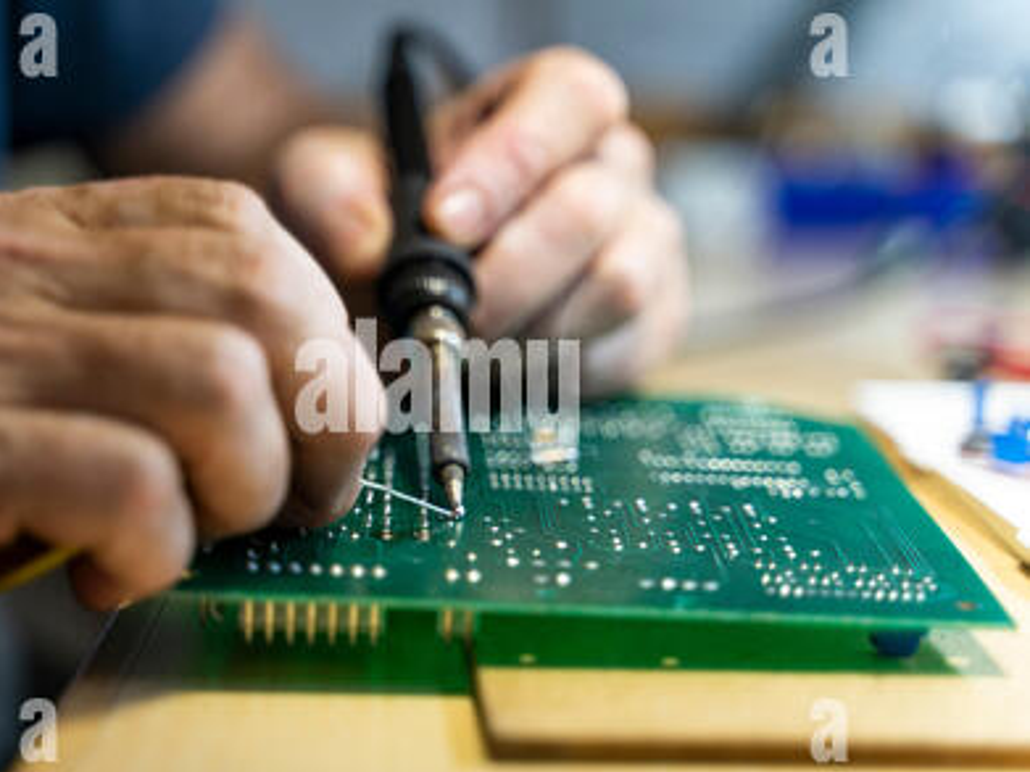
ok so the soldering iron and the green circuit board at (623, 533), which one is further away from the camera in this shot
the soldering iron
Depth estimate for the spot at pixel (212, 457), please.
approximately 13.0 in
So how far away from us is the spot at pixel (235, 475) in this picture?
approximately 13.1 in
Tell me the distance between the camera and the spot at pixel (986, 689).
approximately 14.0 in
How far does the camera sit from the spot at pixel (175, 541)?
approximately 13.0 in
